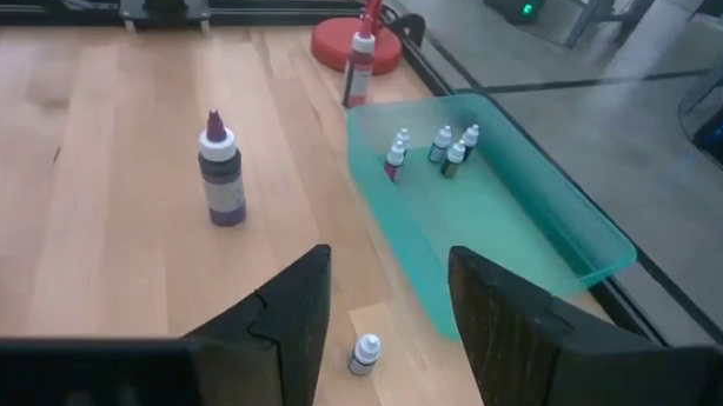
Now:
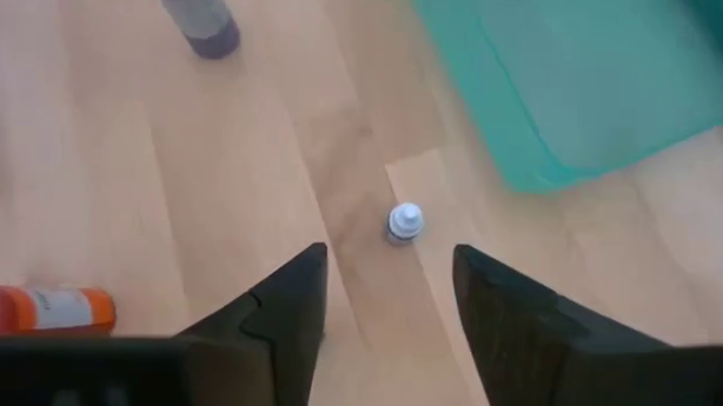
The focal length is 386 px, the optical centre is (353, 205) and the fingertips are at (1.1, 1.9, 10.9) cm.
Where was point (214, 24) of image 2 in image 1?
[233, 203]
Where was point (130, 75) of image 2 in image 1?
[156, 232]
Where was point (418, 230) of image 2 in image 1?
[377, 356]
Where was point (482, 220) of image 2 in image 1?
[421, 358]
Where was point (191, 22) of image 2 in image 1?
[219, 201]
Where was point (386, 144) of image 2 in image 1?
[349, 296]
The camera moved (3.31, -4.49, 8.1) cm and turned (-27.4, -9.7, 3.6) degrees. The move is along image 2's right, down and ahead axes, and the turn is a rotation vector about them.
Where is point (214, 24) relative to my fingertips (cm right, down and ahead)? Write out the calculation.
Match in image 1: (233, 203)
Lens distortion: small
With the camera's turn undone = (233, 203) rotated by (27.4, 9.7, -3.6) degrees = (287, 13)
Disparity in x = 287 − 214 = 73 px
Pixels from centre = 287 − 353 = -66 px
Depth = (focal length × move right − pixels from centre × move ahead) ÷ disparity = (386 × 3.31 − (-66) × 8.1) ÷ 73 = (1277.66 − (-534.6)) ÷ 73 = 1812.26 ÷ 73 = 24.8 cm
Right of the camera ≈ -9.1 cm
Down from the camera ≈ -11.8 cm
From the fingertips = (right, down, depth) − fingertips = (-9.1, -11.8, 24.8) − (1.1, 1.9, 10.9) = (-10.2, -13.7, 13.9) cm
Between the fingers? no
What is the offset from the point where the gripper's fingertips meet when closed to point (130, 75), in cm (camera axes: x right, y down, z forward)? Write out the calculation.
Match in image 1: (156, 232)
Lens distortion: small
With the camera's turn undone = (156, 232) rotated by (27.4, 9.7, -3.6) degrees = (218, 54)
Disparity in x = 218 − 130 = 88 px
Pixels from centre = 218 − 353 = -135 px
Depth = (focal length × move right − pixels from centre × move ahead) ÷ disparity = (386 × 3.31 − (-135) × 8.1) ÷ 88 = (1277.66 − (-1093.5)) ÷ 88 = 2371.16 ÷ 88 = 26.9 cm
Right of the camera ≈ -15.8 cm
Down from the camera ≈ -9.1 cm
From the fingertips = (right, down, depth) − fingertips = (-15.8, -9.1, 26.9) − (1.1, 1.9, 10.9) = (-16.9, -11.0, 16.0) cm
Between the fingers? no
